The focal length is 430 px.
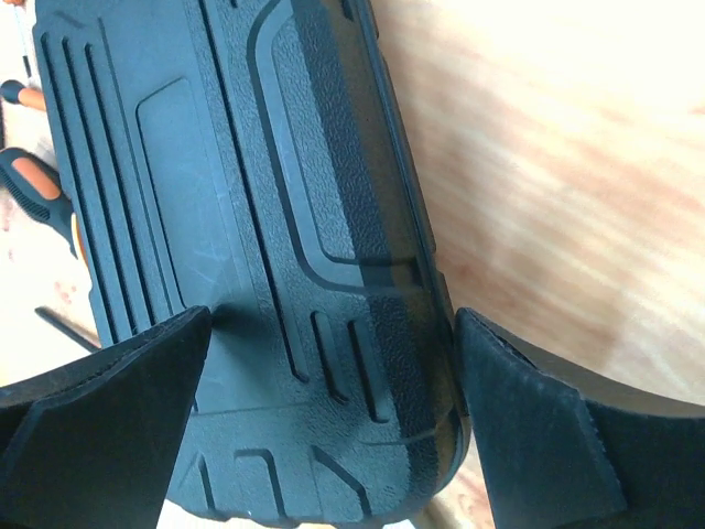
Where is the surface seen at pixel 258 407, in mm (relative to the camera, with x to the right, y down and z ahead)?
(-31, 49, 144)

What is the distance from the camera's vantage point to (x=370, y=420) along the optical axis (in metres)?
0.122

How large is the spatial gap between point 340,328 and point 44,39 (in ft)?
0.589

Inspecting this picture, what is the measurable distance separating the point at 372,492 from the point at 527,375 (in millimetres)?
65

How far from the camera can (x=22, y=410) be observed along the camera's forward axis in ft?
0.211

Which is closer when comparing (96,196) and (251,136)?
(251,136)

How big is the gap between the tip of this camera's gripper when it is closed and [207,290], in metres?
0.044

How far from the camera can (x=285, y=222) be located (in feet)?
0.423

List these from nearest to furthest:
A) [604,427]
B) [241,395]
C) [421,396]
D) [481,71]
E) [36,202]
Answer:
[604,427] → [421,396] → [241,395] → [481,71] → [36,202]

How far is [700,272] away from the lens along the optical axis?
0.144 m

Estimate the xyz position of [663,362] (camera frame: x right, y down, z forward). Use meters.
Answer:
(0.112, 0.036, 0.150)

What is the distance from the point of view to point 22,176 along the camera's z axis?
0.854 ft

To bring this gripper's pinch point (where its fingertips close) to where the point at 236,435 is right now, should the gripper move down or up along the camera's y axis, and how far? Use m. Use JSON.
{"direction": "down", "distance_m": 0.042}

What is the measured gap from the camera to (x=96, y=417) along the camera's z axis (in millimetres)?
82

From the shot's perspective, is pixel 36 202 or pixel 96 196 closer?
pixel 96 196

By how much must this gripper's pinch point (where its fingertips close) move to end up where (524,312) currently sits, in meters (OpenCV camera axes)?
(0.076, 0.001, 0.020)

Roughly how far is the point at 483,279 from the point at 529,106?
0.069 m

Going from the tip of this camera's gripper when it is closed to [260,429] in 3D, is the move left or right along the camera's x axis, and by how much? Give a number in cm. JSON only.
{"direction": "left", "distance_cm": 2.4}

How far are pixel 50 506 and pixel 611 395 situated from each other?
0.323 feet

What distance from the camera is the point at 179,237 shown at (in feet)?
0.510

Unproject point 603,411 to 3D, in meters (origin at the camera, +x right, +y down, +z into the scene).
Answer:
(0.038, 0.023, 0.064)

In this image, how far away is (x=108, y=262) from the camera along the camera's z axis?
0.574 feet

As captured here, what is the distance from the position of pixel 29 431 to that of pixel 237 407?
88 mm

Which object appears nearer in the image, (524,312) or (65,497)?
(65,497)

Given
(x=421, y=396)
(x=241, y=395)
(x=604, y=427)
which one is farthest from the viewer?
(x=241, y=395)

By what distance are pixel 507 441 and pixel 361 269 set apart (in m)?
0.056

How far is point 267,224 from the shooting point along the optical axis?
0.133 meters
